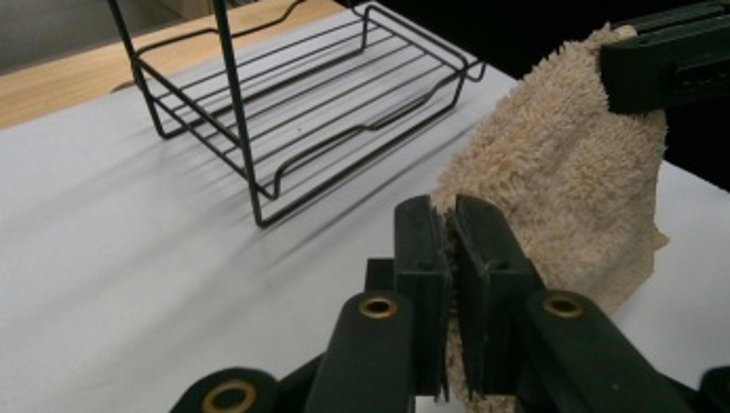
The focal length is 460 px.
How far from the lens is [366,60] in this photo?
0.412 m

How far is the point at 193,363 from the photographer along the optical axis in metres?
0.220

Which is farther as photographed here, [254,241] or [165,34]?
[165,34]

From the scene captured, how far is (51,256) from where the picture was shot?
0.831 ft

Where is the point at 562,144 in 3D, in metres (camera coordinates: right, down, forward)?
(0.061, -0.019, 0.138)

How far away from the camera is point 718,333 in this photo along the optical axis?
24.9 centimetres

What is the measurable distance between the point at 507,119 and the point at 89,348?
0.213 metres

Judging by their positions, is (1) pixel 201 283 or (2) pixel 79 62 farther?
(2) pixel 79 62

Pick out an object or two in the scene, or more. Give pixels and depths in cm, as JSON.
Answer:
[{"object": "towel", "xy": [570, 186], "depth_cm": 14.2}]

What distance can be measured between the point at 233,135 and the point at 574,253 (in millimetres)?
166

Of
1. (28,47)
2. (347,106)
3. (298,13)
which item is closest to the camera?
(347,106)

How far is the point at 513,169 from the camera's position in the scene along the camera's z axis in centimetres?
12.4

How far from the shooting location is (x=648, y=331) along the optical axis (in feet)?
0.809

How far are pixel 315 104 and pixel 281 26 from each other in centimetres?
15.8

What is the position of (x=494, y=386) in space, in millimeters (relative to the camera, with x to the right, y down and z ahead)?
(19, 26, 65)

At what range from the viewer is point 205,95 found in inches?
13.95

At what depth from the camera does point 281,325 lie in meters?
0.236

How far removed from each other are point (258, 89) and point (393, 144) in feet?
0.391
